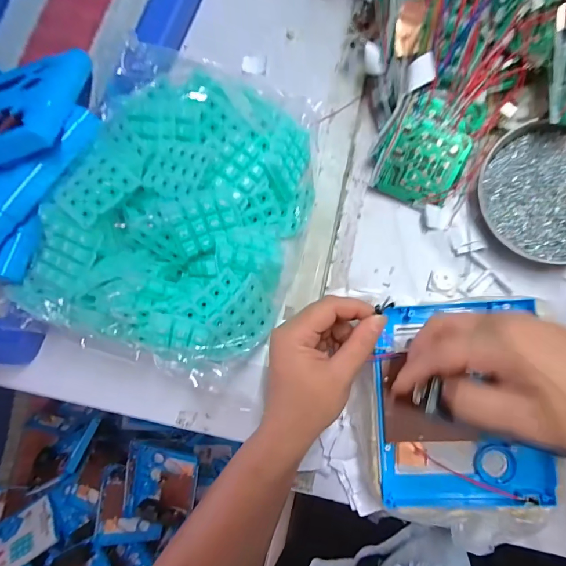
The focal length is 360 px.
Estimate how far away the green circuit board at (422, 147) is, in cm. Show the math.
Edge pixels: (445, 93), (394, 199)
Physical size ~ 11.2 cm
Size in the image = sqrt((445 - 394)**2 + (199 - 93)**2) = 118 px
Distance = focal length * physical size / size in the image = 360 * 11.2 / 118 = 34.2 cm
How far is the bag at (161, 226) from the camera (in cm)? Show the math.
Edge pixels: (233, 74), (134, 354)
Physical size ~ 27.5 cm
Size in the image = sqrt((233 - 134)**2 + (354 - 74)**2) = 297 px
Distance = focal length * physical size / size in the image = 360 * 27.5 / 297 = 33.3 cm
